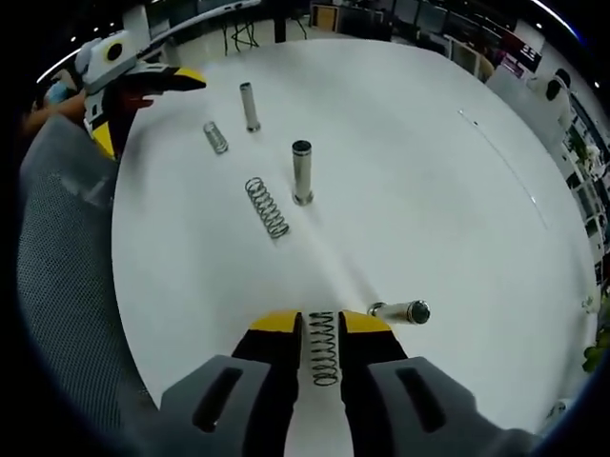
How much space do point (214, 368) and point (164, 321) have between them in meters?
0.109

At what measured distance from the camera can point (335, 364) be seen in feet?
0.357

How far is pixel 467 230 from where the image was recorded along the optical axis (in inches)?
6.11

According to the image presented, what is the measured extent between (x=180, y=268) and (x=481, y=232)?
28.0 cm

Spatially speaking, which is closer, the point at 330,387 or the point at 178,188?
the point at 330,387

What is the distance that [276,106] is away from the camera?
221mm

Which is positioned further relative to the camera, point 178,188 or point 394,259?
point 178,188

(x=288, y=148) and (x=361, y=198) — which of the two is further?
(x=288, y=148)

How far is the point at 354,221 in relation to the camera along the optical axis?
6.07 inches

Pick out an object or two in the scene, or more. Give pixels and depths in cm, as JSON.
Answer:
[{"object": "spring", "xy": [324, 353], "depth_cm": 11.2}]

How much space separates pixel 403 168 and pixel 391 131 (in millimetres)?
59

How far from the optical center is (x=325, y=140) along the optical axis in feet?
0.632

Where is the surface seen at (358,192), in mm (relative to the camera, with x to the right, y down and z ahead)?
(39, -28, 166)

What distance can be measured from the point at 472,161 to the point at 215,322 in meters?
0.333

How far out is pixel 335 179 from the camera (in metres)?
0.171

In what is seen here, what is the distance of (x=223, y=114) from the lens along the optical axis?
0.214 m

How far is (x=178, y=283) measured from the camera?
0.127 m

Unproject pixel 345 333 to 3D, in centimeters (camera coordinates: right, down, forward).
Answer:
(1.5, 5.1, 8.4)
